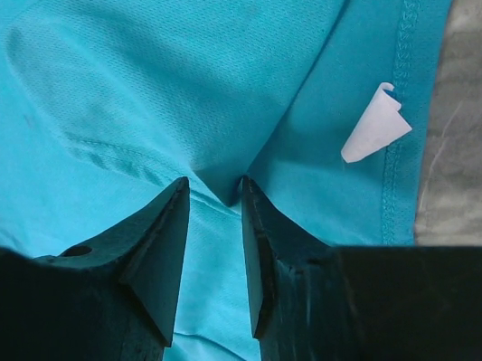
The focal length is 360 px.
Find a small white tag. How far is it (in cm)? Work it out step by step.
Pixel: (381, 125)
Edges: (361, 118), (396, 139)
Apparent span = √((396 − 361)² + (139 − 118)²) = 41 px
True span ≈ 1.5 cm
Distance from the camera = focal length × true span / apparent span = 360 × 1.5 / 41 = 13.2 cm
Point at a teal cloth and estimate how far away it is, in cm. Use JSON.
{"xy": [109, 61], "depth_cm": 14.6}
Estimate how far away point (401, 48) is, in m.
0.120
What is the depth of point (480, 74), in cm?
11.5
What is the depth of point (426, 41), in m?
0.116
